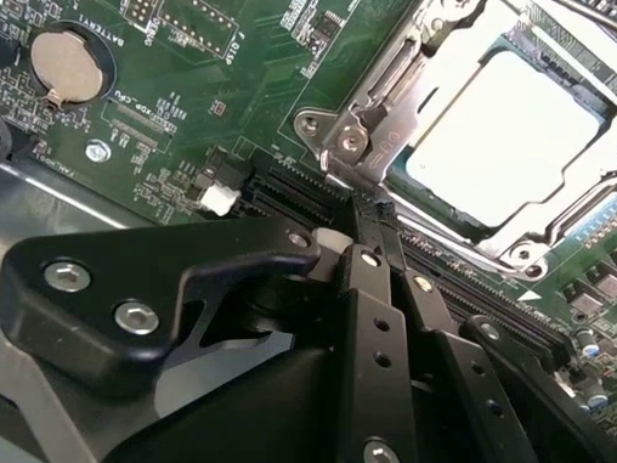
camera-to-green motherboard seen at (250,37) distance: 135 mm
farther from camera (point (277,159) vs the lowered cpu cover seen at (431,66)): point (277,159)
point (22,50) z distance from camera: 144 mm
